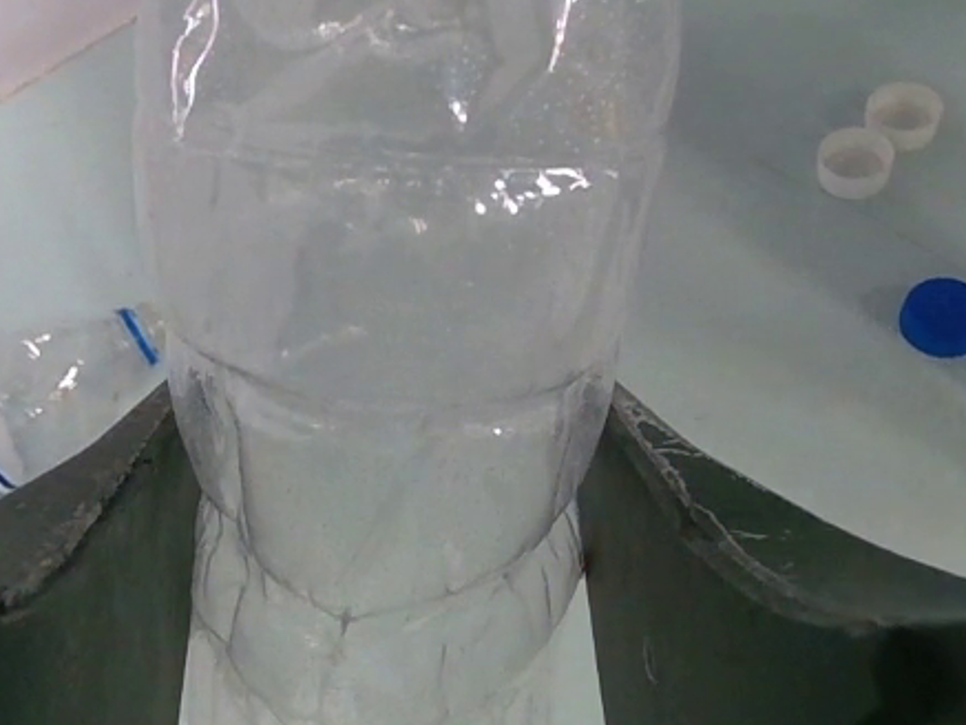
To keep a napkin apart from the blue cap at column 947, row 310, which side of the photo, left or right, should it be placed on?
Left
If I poke the blue cap at column 947, row 310 on its right side, will it slide toward the centre of the photo?
Yes
If objects were handed over in order from the top of the image to the bottom, which of the blue cap at column 947, row 310 or the white bottle cap at column 856, row 149 would be handed over last?
The blue cap
Would swinging the camera right bring the white bottle cap at column 856, row 149 closer to the middle of the image?
Yes
If the robot turned its wrist camera as little as possible so that the white bottle cap at column 856, row 149 ended up dead centre, would it turn right or left?
Right
